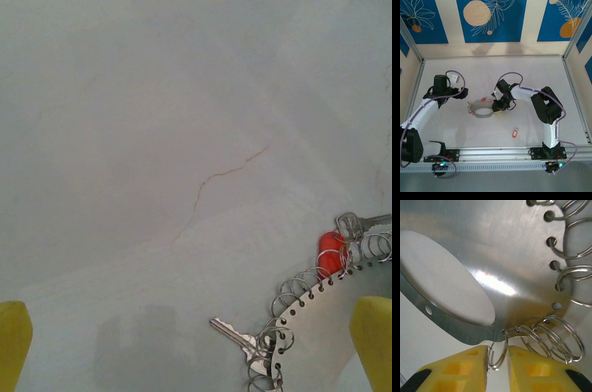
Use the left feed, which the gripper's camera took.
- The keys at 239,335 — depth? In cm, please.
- around 22.7 cm
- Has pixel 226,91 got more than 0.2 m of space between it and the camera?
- yes
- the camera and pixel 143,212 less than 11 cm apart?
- no
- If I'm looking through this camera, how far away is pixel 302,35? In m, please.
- around 0.341 m
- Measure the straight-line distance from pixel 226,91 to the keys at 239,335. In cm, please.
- around 21.1 cm
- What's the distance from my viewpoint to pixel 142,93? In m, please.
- around 0.291 m
